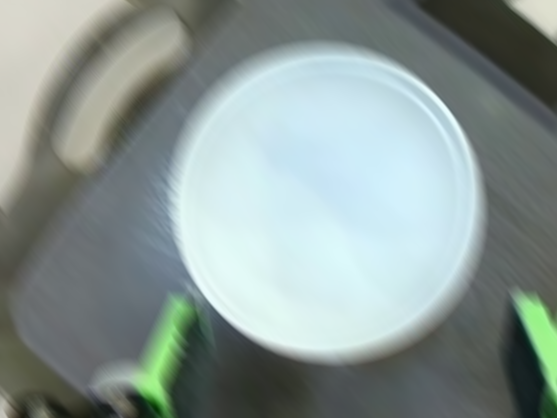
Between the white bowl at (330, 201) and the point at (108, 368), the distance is 5 inches.
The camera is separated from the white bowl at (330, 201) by 10 inches.
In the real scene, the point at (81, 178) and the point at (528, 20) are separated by 9 inches, point to point.
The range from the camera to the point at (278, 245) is 9 inches.
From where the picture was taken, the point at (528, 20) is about 9 inches away.
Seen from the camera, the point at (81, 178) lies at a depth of 10 inches.
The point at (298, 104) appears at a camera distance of 9 inches.
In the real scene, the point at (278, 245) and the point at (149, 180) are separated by 3 inches, point to point.
